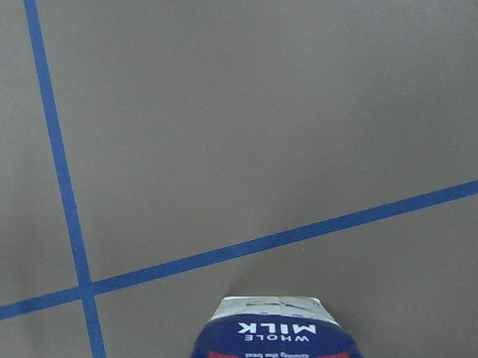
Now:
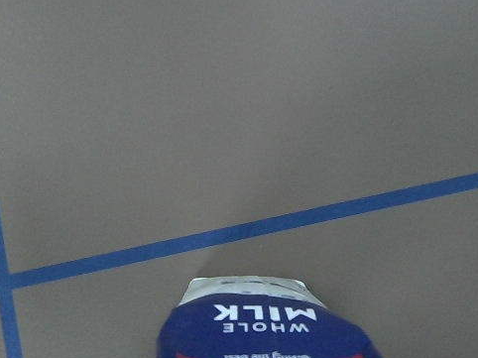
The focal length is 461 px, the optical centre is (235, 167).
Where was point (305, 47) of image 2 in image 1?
[327, 81]
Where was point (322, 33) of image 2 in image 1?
[340, 69]
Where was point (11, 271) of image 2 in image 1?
[92, 280]
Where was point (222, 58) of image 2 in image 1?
[258, 94]
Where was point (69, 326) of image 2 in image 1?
[143, 325]
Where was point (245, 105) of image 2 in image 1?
[279, 132]
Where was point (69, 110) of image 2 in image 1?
[135, 144]
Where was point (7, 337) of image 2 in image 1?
[91, 336]
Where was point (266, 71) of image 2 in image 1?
[295, 103]
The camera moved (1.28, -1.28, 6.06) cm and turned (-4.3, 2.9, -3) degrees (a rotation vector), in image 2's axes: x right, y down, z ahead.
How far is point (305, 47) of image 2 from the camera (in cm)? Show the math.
Same point in image 1: (327, 81)
Lens distortion: small
Corrected for the turn = (327, 81) rotated by (4.3, -2.9, 3) degrees = (310, 50)
Shift in x = 310 - 305 = 5 px, too small to triangulate
Depth by eye ≈ 31.5 cm
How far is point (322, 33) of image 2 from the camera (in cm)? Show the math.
Same point in image 1: (340, 69)
Lens distortion: small
Corrected for the turn = (340, 69) rotated by (4.3, -2.9, 3) degrees = (323, 39)
Shift in y = 39 - 33 = 6 px, too small to triangulate
Depth by eye ≈ 31.6 cm
